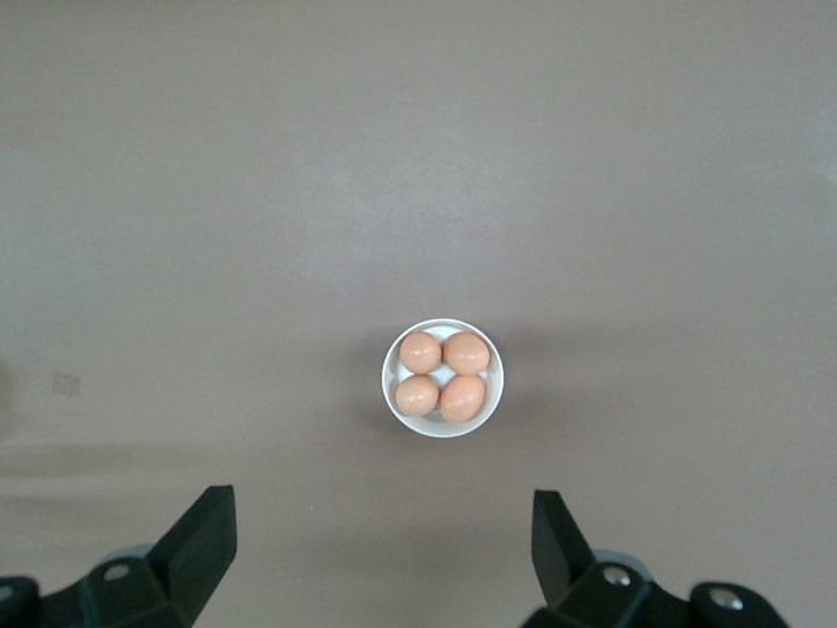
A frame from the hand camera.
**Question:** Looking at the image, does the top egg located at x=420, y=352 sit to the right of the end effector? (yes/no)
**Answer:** Yes.

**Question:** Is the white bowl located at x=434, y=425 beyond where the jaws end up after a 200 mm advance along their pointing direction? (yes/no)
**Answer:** Yes.

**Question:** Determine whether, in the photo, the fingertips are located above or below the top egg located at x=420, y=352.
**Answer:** Below.

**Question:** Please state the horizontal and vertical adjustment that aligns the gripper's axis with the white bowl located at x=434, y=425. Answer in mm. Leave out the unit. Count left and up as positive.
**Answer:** [-27, -90]

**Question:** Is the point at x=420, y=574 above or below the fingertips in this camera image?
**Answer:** Below.

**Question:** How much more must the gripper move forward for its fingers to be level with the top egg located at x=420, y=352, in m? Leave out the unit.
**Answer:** 0.326

